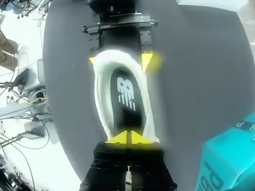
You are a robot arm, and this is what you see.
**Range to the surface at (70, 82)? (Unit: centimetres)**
24.4 centimetres

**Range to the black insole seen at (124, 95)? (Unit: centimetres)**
19.6 centimetres

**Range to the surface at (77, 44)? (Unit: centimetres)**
23.4 centimetres

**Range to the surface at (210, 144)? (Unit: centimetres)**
20.7 centimetres

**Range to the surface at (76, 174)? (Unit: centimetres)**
27.9 centimetres

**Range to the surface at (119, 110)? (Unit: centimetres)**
20.3 centimetres

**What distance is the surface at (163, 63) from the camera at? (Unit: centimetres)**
22.3 centimetres

